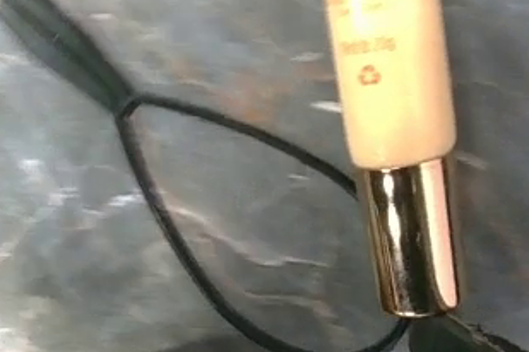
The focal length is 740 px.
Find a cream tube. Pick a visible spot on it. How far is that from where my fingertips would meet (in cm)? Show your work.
Where the fingertips would meet: pixel (198, 318), depth ≈ 15.0 cm
Cream tube: pixel (399, 122), depth ≈ 12.4 cm
Forward = object depth - fingertip depth = 12.4 - 15.0 = -2.6 cm
Right of the fingertips ≈ 3.4 cm
Down from the fingertips ≈ -3.6 cm
Distance = √(forward² + right² + down²) = √((-2.6)² + 3.4² + (-3.6)²) = 5.6 cm
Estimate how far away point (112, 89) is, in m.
0.148
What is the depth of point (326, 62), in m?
0.140
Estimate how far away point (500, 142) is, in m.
0.140
